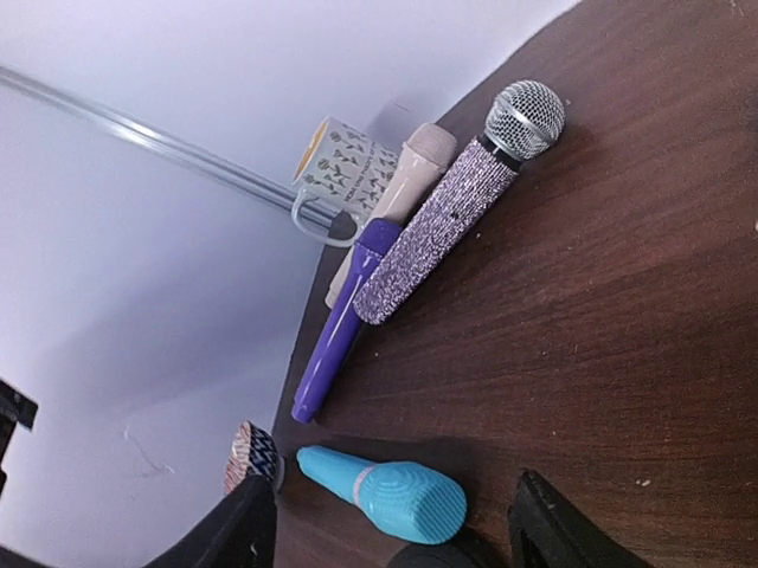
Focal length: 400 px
If you're looking at the mug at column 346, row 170 in the image and want to look at the microphone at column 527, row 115 next, which way do you shift your gaze, right or left?
Answer:
right
If two balls were rolled at equal speed straight from the camera, one to the microphone and one to the mug, which object would be hit later, the mug or the microphone?
Answer:
the mug
In a photo editor, should I drag the mug left or right to bring it horizontally closer to the microphone?
Answer:
right
To focus on the mug instead of the microphone, should a photographer set the lens farther or nearer?
Answer:
farther
